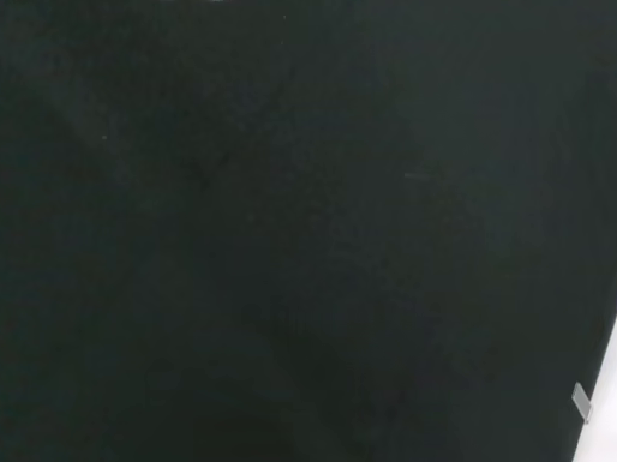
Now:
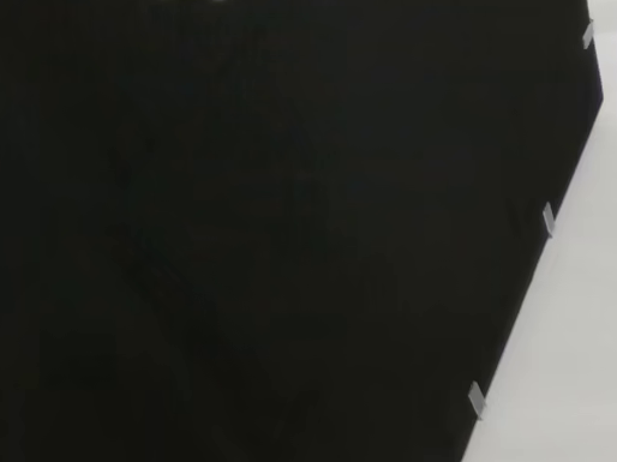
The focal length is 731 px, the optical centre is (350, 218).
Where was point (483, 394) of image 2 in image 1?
[587, 395]
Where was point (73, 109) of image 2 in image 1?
[148, 120]
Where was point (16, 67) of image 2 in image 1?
[91, 82]
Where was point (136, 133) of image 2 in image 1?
[210, 140]
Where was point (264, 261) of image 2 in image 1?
[346, 262]
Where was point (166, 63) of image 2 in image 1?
[234, 69]
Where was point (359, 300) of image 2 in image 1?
[447, 300]
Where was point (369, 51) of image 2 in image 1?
[435, 45]
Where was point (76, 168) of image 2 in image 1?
[155, 177]
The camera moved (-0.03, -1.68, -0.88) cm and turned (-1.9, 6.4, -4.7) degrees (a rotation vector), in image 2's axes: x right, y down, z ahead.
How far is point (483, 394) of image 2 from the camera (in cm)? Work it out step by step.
Match in image 1: (587, 395)
Lens distortion: small
Corrected for the turn = (587, 395) rotated by (1.9, -6.4, 4.7) degrees = (485, 380)
Shift in y = 380 - 394 = -14 px
Pixels from centre = 380 - 218 = 162 px
Depth = (focal length * move down - pixels from centre * move ahead) / shift = (731 * (-1.68) - 162 * (-0.88)) / (-14) = (-1228.08 - (-142.56)) / (-14) = -1085.52 / (-14) = 77.5 cm
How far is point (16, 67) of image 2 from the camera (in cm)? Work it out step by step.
Match in image 1: (91, 82)
Lens distortion: small
Corrected for the turn = (91, 82) rotated by (1.9, -6.4, 4.7) degrees = (7, 24)
Shift in y = 24 - 67 = -43 px
Pixels from centre = 24 - 218 = -194 px
Depth = (focal length * move down - pixels from centre * move ahead) / shift = (731 * (-1.68) - (-194) * (-0.88)) / (-43) = (-1228.08 - 170.72) / (-43) = -1398.8 / (-43) = 32.5 cm
